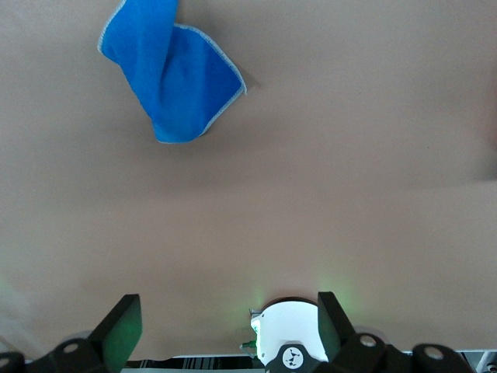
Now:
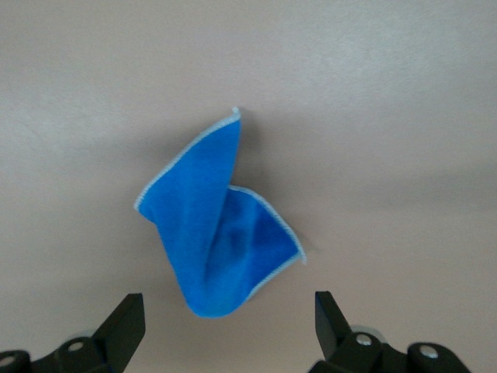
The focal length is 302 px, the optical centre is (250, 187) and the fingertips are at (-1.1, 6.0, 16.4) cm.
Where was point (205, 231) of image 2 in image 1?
[156, 57]
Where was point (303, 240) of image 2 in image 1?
[245, 76]
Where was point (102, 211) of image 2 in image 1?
[70, 56]
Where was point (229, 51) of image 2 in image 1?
out of view
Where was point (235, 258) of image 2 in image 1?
[188, 88]
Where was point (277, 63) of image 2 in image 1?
out of view
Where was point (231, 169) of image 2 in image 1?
[175, 3]
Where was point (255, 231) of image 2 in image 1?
[205, 70]
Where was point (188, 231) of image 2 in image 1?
[143, 58]
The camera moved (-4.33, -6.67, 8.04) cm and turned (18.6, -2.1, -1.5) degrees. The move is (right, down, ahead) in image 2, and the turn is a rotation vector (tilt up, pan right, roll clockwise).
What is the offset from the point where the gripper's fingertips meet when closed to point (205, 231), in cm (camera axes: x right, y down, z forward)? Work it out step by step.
In image 1: (156, 57)
Lens distortion: small
With the camera's turn undone = (156, 57) rotated by (-18.6, 2.1, 1.5) degrees = (177, 161)
Disparity in y = 161 - 231 = -70 px
Pixels from centre = 161 - 187 = -26 px
Depth = (focal length * move down - pixels from centre * move ahead) / disparity = (302 * (-6.67) - (-26) * 8.04) / (-70) = (-2014.34 - (-209.04)) / (-70) = -1805.3 / (-70) = 25.8 cm
Right of the camera = (x - centre x) * depth / focal length = (205 - 250) * 25.8 / 302 = -3.8 cm
Down from the camera = (y - centre y) * depth / focal length = (231 - 187) * 25.8 / 302 = 3.8 cm
Offset = (right, down, depth) - fingertips = (-3.8, 3.8, 25.8) - (-1.1, 6.0, 16.4) = (-2.7, -2.2, 9.4) cm
Between the fingers? no
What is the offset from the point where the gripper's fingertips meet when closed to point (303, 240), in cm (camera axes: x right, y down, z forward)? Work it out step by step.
In image 1: (245, 76)
Lens distortion: small
With the camera's turn undone = (245, 76) rotated by (-18.6, 2.1, 1.5) degrees = (258, 179)
Disparity in y = 179 - 240 = -61 px
Pixels from centre = 179 - 187 = -8 px
Depth = (focal length * move down - pixels from centre * move ahead) / disparity = (302 * (-6.67) - (-8) * 8.04) / (-61) = (-2014.34 - (-64.32)) / (-61) = -1950.02 / (-61) = 32.0 cm
Right of the camera = (x - centre x) * depth / focal length = (303 - 250) * 32.0 / 302 = 5.6 cm
Down from the camera = (y - centre y) * depth / focal length = (240 - 187) * 32.0 / 302 = 5.6 cm
Offset = (right, down, depth) - fingertips = (5.6, 5.6, 32.0) - (-1.1, 6.0, 16.4) = (6.7, -0.4, 15.6) cm
Between the fingers? no
